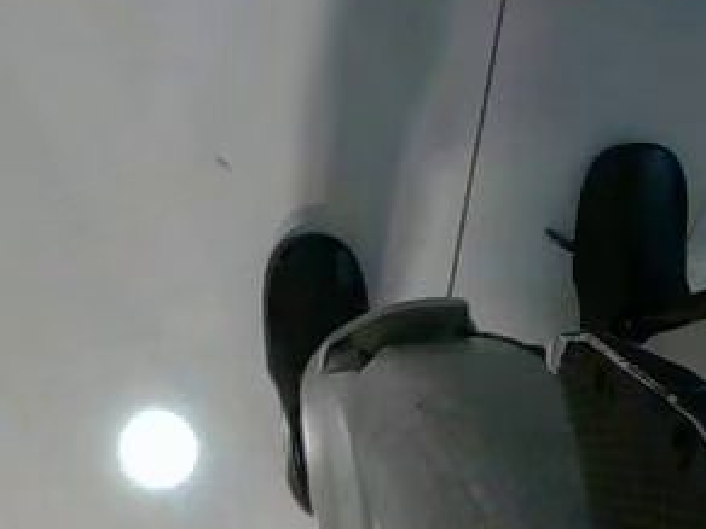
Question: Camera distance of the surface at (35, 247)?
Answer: 0.602 m.

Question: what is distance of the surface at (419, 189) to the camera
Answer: 0.632 m.

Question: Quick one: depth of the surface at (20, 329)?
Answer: 0.608 m.

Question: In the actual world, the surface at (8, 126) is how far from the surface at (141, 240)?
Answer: 0.110 m.

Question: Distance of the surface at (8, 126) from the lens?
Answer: 0.588 m.

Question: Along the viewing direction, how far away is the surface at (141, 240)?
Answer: 0.612 m.

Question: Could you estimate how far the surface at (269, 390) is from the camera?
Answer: 0.641 m.

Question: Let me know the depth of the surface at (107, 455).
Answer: 0.632 m.

